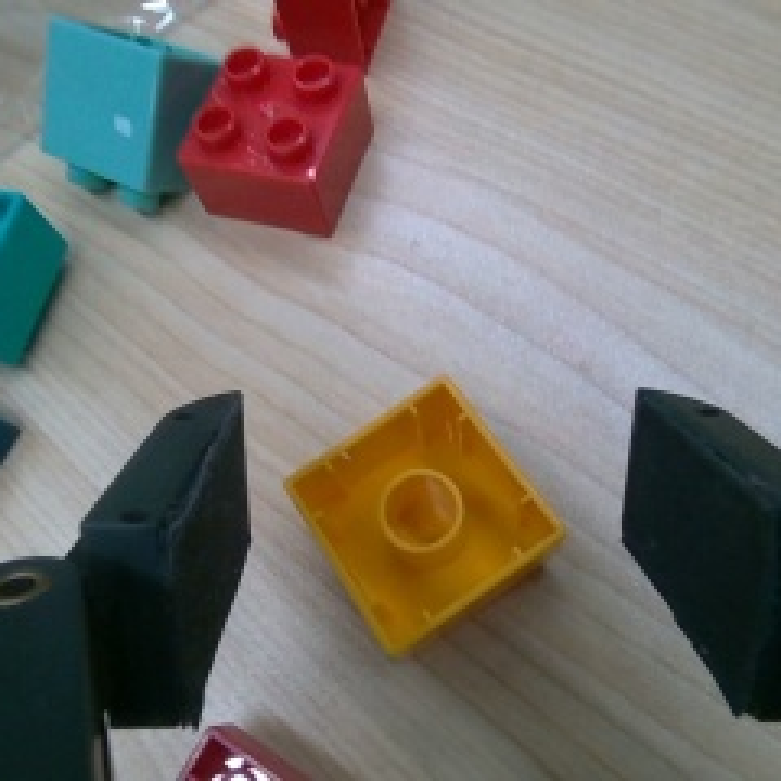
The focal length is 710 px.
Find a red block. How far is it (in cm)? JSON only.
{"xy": [278, 138], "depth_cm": 14.3}
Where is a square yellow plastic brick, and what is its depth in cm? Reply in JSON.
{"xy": [431, 522], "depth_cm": 11.4}
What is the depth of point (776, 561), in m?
0.067
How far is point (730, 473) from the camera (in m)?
0.074
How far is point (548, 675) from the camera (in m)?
0.118
